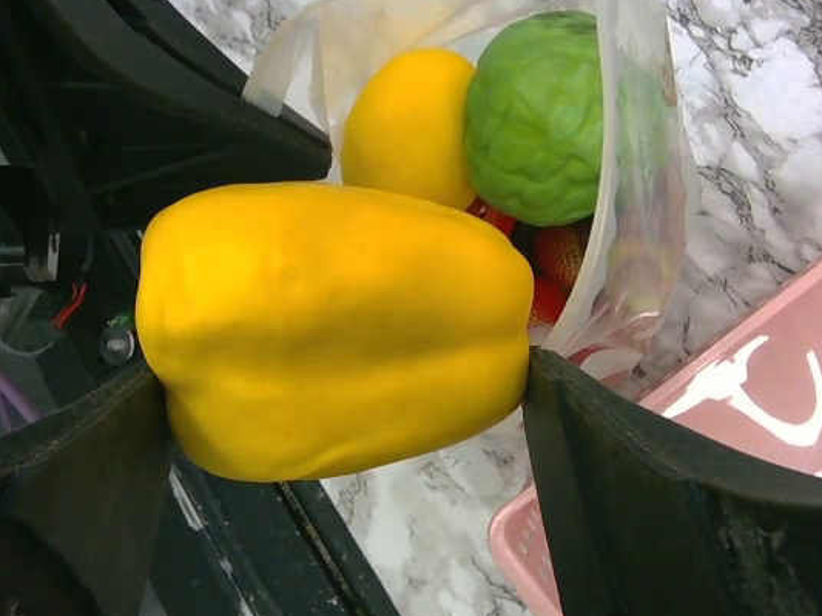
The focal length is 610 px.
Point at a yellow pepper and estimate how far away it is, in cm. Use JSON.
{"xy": [330, 329], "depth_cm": 12.0}
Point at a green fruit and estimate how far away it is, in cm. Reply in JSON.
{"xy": [532, 121], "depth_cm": 19.1}
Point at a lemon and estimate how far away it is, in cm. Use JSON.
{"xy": [403, 132], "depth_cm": 23.6}
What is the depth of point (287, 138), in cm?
19.2
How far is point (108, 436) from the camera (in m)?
0.099
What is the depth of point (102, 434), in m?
0.097
